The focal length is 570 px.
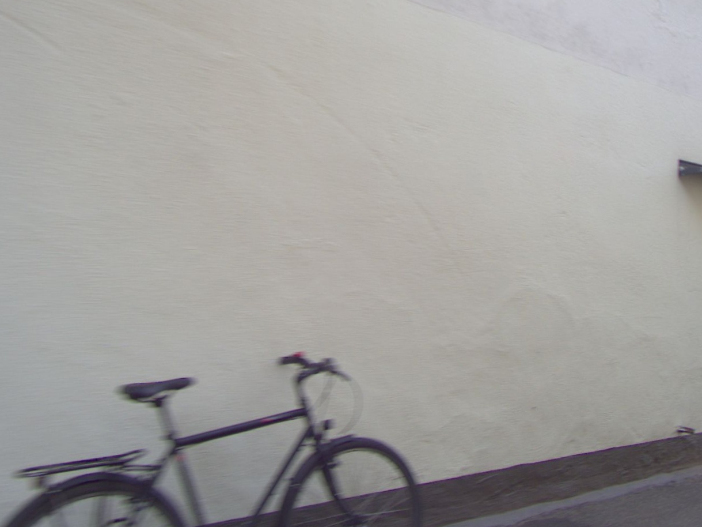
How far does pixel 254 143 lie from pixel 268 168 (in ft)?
0.43

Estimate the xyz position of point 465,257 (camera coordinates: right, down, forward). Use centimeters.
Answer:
(68, -3, 338)

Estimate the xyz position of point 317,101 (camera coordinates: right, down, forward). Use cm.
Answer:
(-17, -78, 287)

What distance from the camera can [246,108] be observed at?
268cm

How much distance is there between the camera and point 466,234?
3.37 metres

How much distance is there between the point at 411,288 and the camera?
3.18 meters

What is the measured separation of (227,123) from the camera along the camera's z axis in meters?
2.62

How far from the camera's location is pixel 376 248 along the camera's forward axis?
121 inches

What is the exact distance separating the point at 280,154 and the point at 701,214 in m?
3.76

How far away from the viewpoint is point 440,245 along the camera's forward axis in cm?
328

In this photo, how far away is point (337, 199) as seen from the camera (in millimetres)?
2941

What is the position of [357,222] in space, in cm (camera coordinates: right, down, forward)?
(4, -21, 299)

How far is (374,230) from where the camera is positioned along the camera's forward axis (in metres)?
3.07

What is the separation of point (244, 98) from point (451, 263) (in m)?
1.47

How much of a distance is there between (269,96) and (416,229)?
107 cm

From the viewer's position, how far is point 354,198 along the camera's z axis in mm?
3004

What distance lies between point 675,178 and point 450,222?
7.81ft
